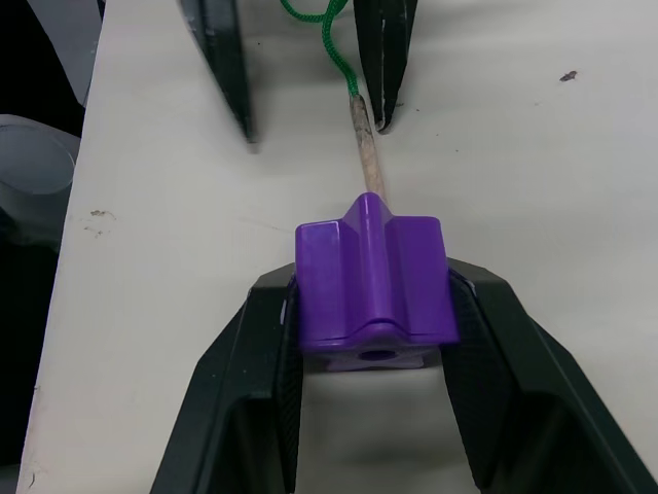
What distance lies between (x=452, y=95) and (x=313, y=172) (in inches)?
2.00

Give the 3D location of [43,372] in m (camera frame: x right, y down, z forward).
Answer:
(-0.065, 0.029, 0.091)

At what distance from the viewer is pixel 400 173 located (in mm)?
113

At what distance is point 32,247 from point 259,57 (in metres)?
0.25

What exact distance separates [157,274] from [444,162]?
8.3cm

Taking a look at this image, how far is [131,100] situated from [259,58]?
0.04m

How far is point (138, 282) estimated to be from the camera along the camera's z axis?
102 mm

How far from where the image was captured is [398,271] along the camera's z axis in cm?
7.8

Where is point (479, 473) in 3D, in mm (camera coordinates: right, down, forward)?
(26, 40, 69)

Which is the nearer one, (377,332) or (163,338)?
(377,332)

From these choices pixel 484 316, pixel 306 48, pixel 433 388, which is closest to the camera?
pixel 484 316

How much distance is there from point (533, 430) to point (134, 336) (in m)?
0.09

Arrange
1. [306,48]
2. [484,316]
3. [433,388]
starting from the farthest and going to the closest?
1. [306,48]
2. [433,388]
3. [484,316]

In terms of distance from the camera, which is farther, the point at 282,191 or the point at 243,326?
the point at 282,191

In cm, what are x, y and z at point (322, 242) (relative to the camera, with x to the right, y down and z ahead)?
(-0.1, 0.0, 8.4)

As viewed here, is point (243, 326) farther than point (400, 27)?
No

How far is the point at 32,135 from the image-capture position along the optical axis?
0.28 meters

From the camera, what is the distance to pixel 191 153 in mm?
119

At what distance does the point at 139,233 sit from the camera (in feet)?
0.35

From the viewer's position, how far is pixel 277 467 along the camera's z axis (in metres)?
0.07

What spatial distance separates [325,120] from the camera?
0.12 metres

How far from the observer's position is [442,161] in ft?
0.38
